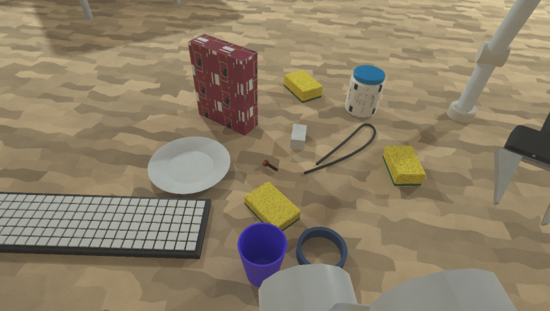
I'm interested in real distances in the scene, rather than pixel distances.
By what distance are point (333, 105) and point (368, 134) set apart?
148 mm

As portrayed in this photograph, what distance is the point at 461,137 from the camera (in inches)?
34.18

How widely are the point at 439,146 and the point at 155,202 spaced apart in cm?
69.9

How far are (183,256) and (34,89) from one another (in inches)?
30.24

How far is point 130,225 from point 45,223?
0.156 meters

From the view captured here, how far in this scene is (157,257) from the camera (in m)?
0.588

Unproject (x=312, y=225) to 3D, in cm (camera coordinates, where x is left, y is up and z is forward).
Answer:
(-7.6, -13.9, 65.3)

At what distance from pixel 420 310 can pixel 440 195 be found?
0.592 m

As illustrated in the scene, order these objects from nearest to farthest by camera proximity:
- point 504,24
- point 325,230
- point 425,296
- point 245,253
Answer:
point 425,296, point 245,253, point 325,230, point 504,24

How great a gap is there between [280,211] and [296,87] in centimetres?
44.7

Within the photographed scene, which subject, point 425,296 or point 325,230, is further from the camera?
point 325,230

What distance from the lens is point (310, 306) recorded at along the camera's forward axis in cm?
26.6

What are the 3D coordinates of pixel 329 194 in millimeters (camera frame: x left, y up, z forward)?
(-118, -85, 711)

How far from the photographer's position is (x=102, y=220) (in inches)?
24.67

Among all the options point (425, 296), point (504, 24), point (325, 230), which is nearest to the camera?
point (425, 296)

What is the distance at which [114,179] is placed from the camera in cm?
72.2

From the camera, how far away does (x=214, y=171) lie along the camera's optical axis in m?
0.740

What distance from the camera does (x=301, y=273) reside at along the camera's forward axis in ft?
0.939

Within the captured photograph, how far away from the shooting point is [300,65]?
1125 millimetres

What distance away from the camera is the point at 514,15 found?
69.1 cm

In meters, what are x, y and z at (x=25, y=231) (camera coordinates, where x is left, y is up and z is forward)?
(0.459, -0.140, 0.601)

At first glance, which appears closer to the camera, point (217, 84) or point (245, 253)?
point (245, 253)

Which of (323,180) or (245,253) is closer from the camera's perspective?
(245,253)
